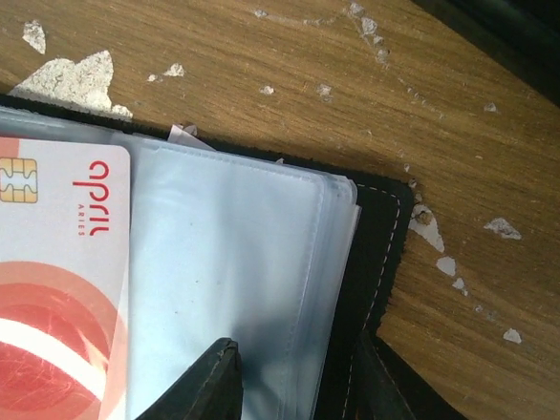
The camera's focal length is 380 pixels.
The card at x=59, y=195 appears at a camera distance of 3.8 in.
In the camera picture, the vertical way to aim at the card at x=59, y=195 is up.
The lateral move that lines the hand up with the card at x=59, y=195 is 2.4 in to the left.
